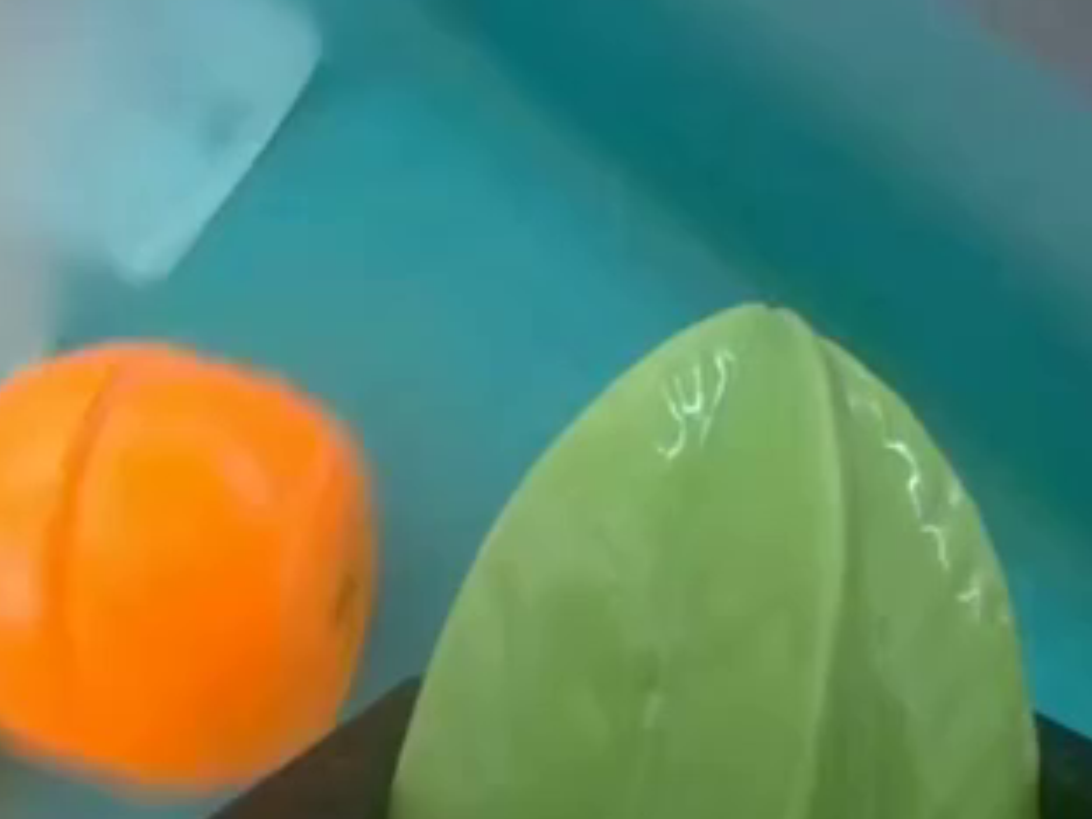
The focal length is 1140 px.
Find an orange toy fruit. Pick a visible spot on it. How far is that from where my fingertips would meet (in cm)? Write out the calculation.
Where the fingertips would meet: at (694, 757), depth ~ 10.9 cm
Orange toy fruit: at (134, 572), depth ~ 12.2 cm
Forward = object depth - fingertip depth = 12.2 - 10.9 = 1.3 cm
Right of the fingertips ~ -5.9 cm
Down from the fingertips ~ -1.8 cm
Distance = sqrt(forward**2 + right**2 + down**2) = sqrt(1.3**2 + (-5.9)**2 + (-1.8)**2) = 6.3 cm
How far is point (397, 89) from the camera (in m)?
0.19
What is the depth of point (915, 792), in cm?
8.0
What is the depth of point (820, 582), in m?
0.08
